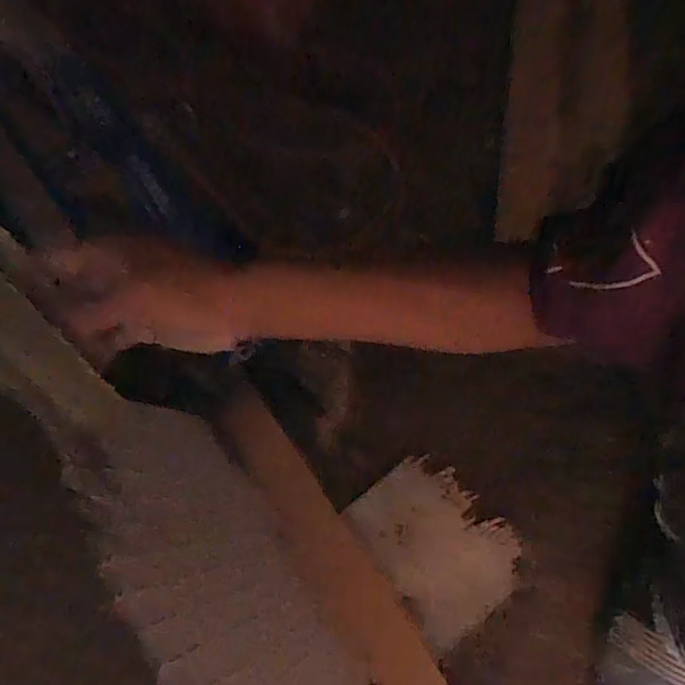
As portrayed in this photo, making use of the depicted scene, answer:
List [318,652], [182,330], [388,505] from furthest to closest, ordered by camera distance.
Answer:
[388,505], [318,652], [182,330]

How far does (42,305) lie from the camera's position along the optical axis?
32.1 centimetres

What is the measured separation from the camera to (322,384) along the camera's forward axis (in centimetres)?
64.8

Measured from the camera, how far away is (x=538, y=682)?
0.550 m

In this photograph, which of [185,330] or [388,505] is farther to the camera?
[388,505]

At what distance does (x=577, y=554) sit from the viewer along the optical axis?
58.4cm

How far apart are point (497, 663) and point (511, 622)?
0.040m

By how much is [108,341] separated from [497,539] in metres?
0.444

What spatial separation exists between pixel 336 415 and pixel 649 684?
0.388m

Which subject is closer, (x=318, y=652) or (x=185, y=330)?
(x=185, y=330)

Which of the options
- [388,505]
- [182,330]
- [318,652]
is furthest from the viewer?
[388,505]

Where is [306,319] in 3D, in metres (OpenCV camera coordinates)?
(-0.024, -0.015, 0.376)

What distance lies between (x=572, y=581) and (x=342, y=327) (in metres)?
0.397

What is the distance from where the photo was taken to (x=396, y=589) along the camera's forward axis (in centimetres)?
57.7

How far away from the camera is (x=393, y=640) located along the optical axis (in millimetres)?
559

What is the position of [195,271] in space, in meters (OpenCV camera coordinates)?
(-0.090, -0.044, 0.347)

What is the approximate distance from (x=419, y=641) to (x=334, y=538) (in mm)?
128

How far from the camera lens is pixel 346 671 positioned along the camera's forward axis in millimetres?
540

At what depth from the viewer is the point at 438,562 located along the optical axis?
1.923 feet

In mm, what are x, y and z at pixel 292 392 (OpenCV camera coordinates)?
(-56, 56, 637)

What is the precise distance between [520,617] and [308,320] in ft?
1.327

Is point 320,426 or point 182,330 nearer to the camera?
point 182,330

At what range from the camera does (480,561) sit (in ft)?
1.921
